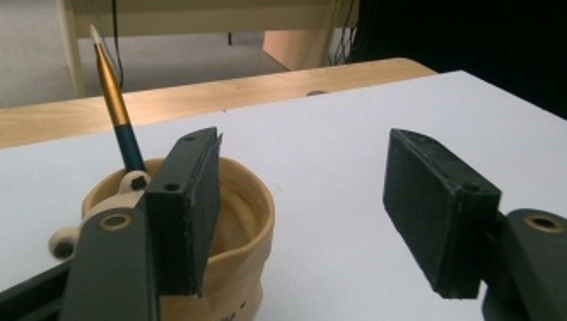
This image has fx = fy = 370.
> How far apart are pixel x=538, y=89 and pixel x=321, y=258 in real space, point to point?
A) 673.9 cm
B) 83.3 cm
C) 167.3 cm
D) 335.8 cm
B
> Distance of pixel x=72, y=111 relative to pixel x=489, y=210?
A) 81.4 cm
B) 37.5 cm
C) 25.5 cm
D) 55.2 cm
B
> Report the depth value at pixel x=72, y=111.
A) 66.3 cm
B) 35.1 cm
B
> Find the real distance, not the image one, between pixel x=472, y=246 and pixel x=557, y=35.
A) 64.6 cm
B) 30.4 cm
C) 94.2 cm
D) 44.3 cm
C
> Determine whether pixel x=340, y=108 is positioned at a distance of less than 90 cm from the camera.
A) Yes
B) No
A
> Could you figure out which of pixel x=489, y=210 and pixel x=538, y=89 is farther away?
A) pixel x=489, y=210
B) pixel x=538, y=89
B
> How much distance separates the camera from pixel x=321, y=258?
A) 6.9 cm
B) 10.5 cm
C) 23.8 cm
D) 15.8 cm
C
